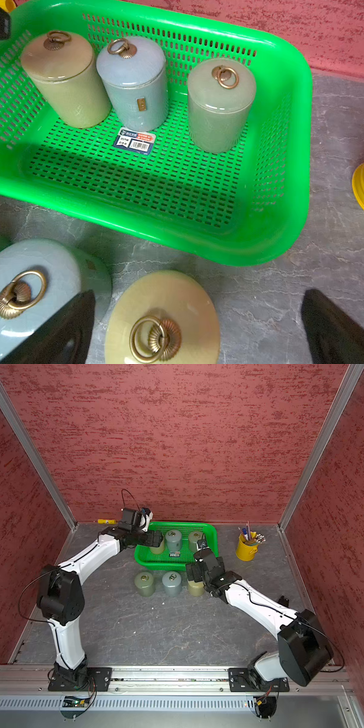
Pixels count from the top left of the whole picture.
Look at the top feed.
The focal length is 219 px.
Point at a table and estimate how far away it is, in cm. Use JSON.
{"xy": [359, 286], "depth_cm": 25.2}
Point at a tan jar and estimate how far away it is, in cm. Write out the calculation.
Position in the image: (190, 313)
Edge pixels: (108, 324), (219, 324)
Apparent size = 219 − 108 = 111 px
Physical size ≈ 7.8 cm
Distance = focal length × physical size / apparent size = 219 × 7.8 / 111 = 15.4 cm
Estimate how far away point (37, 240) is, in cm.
17.6
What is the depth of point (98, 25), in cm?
31.1
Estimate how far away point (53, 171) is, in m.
0.29
